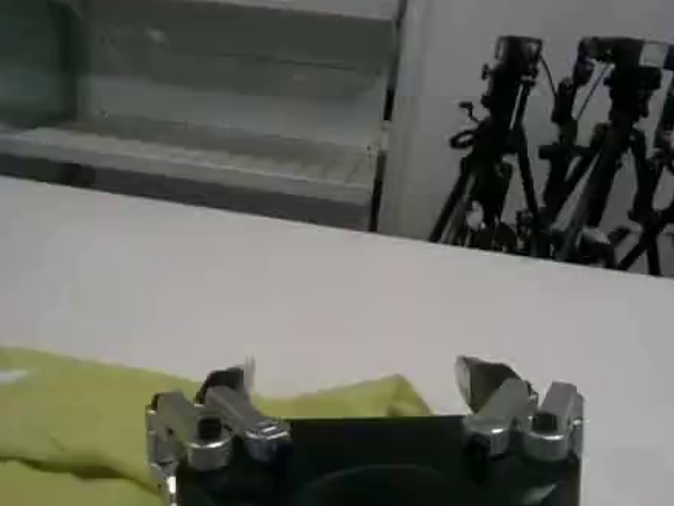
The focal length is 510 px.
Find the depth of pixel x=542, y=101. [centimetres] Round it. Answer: The depth is 142 centimetres.
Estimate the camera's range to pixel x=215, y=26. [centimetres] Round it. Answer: It's about 138 centimetres away.
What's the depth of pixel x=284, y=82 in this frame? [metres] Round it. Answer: About 1.40 metres from the camera.
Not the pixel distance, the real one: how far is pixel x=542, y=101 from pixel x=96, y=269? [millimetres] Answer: They're about 1311 millimetres apart.
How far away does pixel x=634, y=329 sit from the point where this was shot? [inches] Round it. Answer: 18 inches.
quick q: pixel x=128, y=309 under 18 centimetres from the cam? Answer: No.
